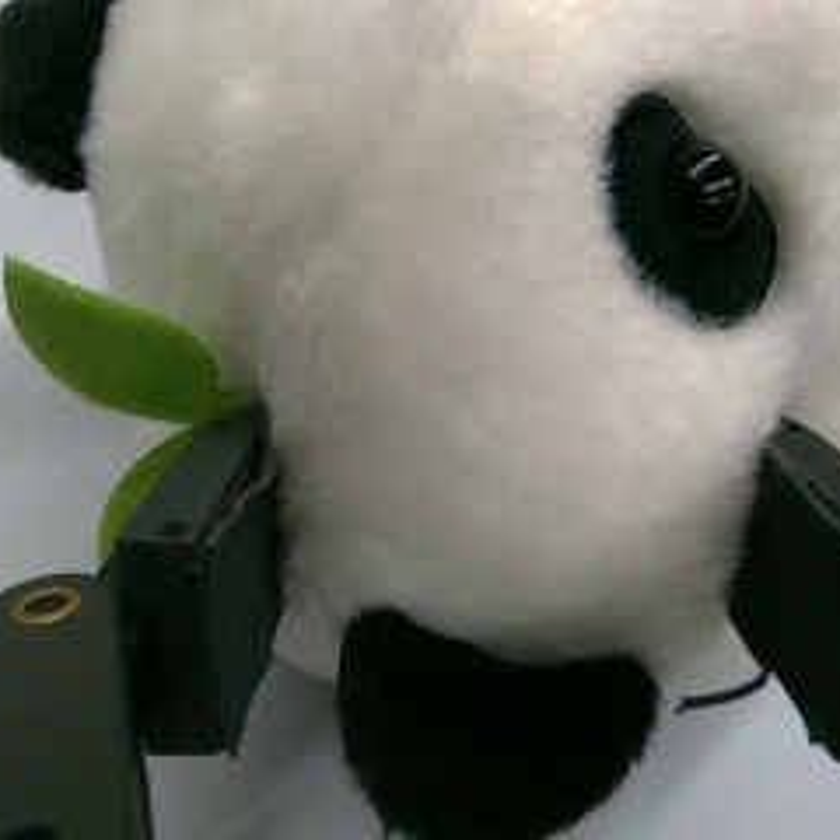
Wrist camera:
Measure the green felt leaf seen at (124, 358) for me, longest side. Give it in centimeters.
2.7 centimeters
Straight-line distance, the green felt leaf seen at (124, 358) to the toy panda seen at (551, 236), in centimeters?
5.0 centimeters
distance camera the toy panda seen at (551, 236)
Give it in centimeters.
8.7 centimeters
